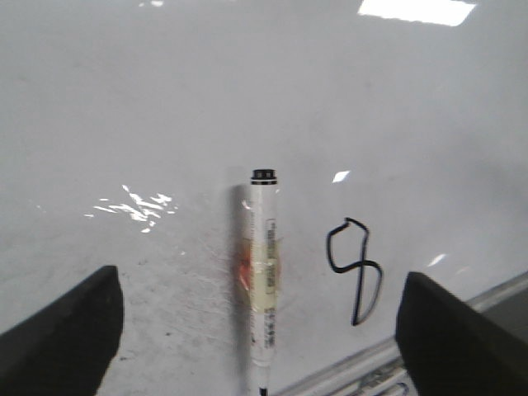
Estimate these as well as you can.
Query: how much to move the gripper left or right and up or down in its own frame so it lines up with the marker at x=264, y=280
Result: 0.2 cm right / 6.9 cm down
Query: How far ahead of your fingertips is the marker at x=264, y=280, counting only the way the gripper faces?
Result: 11.0 cm
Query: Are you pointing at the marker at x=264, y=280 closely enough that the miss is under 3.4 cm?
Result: no
